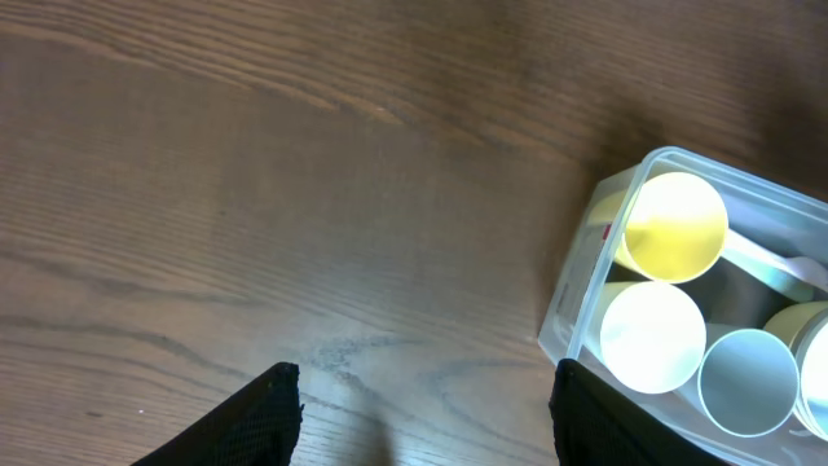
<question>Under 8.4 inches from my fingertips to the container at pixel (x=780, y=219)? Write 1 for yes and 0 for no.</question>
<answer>0</answer>
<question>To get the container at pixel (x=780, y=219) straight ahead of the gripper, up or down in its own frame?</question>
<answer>down</answer>
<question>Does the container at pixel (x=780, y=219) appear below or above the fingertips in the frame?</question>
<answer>above</answer>
